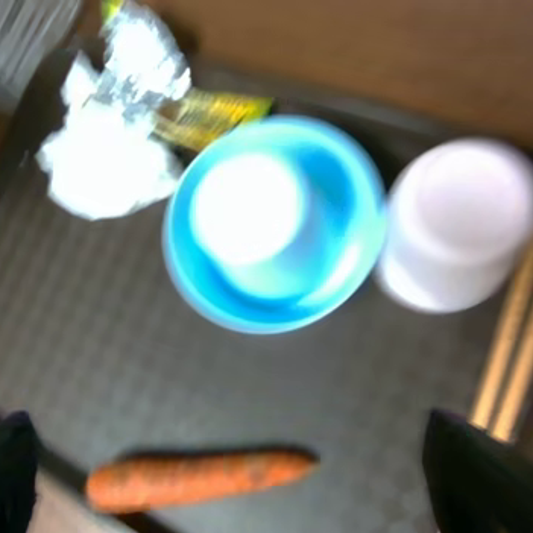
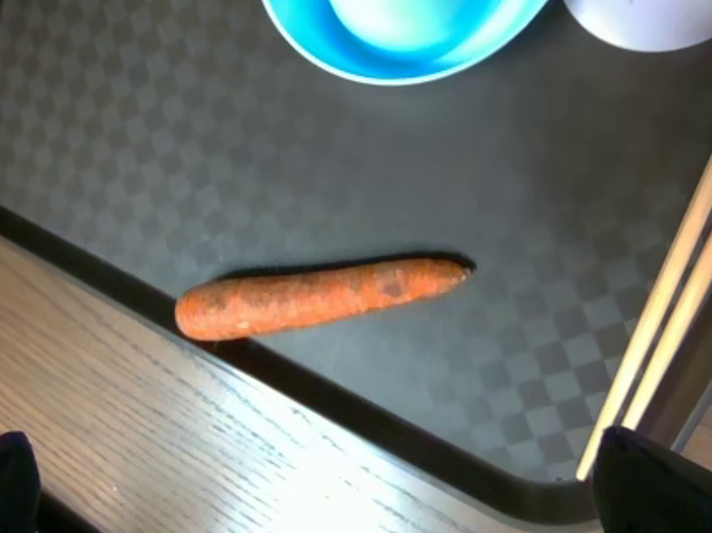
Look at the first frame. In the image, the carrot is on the left.
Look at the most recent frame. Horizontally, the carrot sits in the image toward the left.
